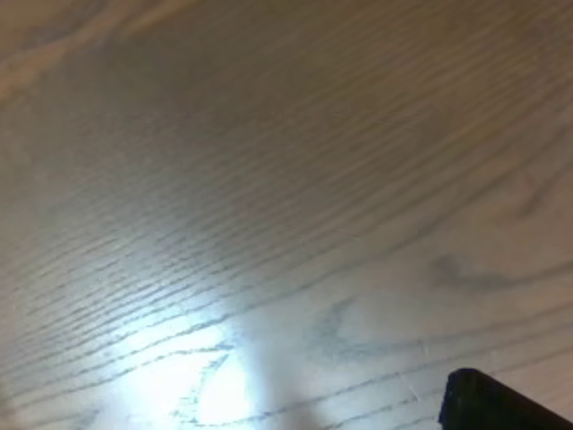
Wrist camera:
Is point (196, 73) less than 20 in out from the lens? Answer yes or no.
Yes
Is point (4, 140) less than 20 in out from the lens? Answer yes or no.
Yes
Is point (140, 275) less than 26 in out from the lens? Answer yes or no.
Yes
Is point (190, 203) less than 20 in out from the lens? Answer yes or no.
Yes
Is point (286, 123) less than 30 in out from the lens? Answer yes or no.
Yes
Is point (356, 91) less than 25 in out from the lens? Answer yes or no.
Yes
